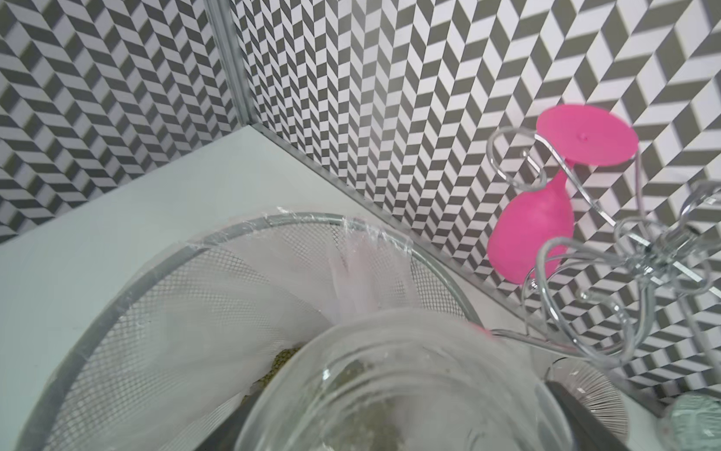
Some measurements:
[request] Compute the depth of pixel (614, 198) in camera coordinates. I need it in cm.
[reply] 29.2
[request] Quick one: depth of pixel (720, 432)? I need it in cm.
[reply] 33.3
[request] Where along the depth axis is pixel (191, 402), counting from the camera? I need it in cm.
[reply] 23.5
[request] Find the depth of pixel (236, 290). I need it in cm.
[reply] 24.8
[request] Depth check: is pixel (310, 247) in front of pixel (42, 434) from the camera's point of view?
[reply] No.
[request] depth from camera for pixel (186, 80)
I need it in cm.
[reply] 59.0
